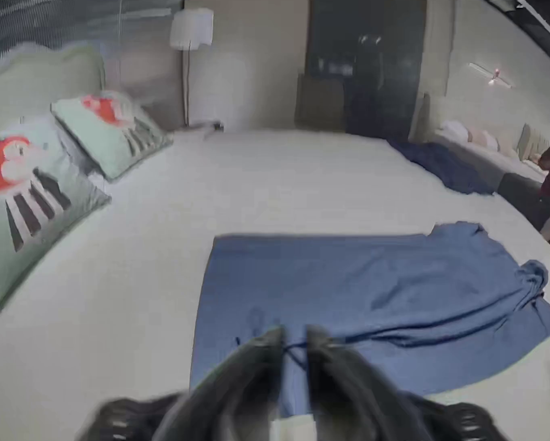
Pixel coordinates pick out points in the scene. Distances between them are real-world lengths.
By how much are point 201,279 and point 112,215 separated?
0.325 metres

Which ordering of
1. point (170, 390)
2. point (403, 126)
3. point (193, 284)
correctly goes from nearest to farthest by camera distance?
point (170, 390) < point (193, 284) < point (403, 126)

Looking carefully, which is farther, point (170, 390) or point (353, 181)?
point (353, 181)

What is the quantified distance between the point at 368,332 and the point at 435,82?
329.6 centimetres

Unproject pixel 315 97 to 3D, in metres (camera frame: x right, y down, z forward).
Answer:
(0.292, -0.935, 1.573)

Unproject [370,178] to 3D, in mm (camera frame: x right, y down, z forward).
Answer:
(279, -127, 630)

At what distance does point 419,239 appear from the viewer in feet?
1.258

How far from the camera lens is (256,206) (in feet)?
1.571

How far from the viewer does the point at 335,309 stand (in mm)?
266

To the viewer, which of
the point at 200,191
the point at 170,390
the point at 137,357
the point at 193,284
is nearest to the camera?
the point at 170,390

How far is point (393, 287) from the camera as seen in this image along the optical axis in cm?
29.0

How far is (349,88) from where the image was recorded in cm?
229.9

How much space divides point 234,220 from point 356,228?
23.4cm

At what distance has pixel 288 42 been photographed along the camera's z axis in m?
2.014

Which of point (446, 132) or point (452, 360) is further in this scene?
point (446, 132)

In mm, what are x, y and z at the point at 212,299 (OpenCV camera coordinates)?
(-83, 102, 281)

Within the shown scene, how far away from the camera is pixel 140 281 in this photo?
0.304 meters

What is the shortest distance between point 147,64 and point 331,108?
157.3 centimetres

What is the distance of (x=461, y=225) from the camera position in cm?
39.1

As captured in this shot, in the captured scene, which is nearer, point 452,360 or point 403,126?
point 452,360

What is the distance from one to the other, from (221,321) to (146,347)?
0.327 ft

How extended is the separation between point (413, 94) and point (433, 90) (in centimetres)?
32.3

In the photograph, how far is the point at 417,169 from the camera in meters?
0.740
